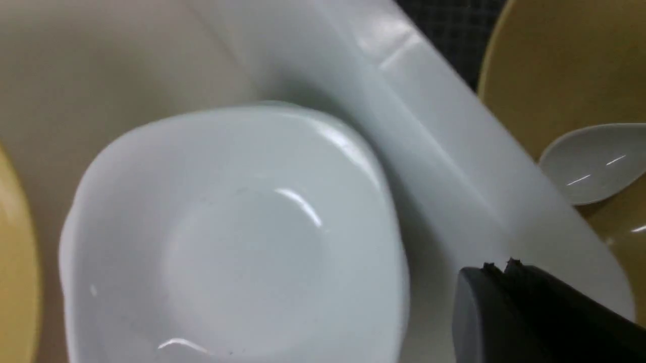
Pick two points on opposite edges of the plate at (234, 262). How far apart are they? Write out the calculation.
Physical span ≈ 12.8 cm
Opposite edges: (62, 233), (398, 233)
Span in the image = 398 - 62 = 336 px
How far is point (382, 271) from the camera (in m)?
0.169
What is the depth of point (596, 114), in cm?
27.3
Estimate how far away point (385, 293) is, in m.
0.168
